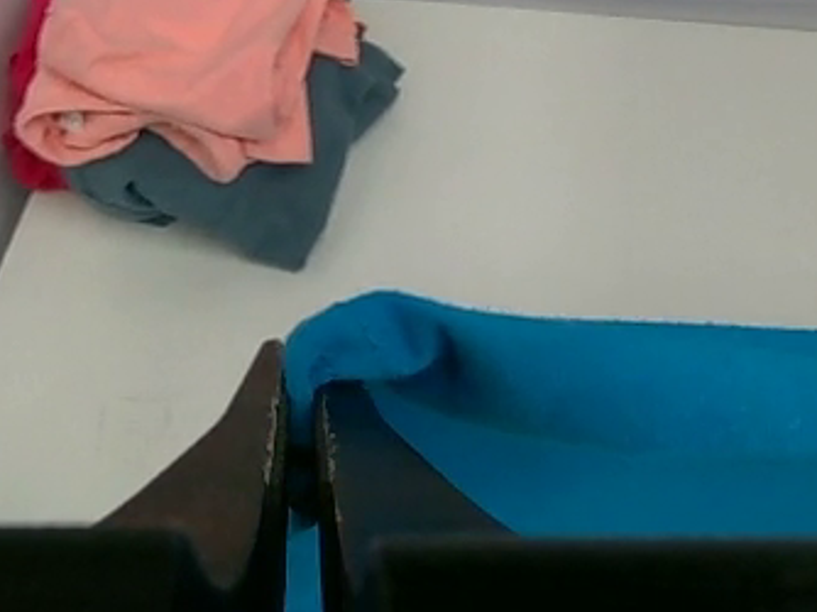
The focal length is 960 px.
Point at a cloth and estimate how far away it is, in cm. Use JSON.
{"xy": [177, 40], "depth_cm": 60.3}
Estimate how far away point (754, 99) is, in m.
0.711
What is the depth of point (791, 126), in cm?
69.3
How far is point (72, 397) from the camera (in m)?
0.607
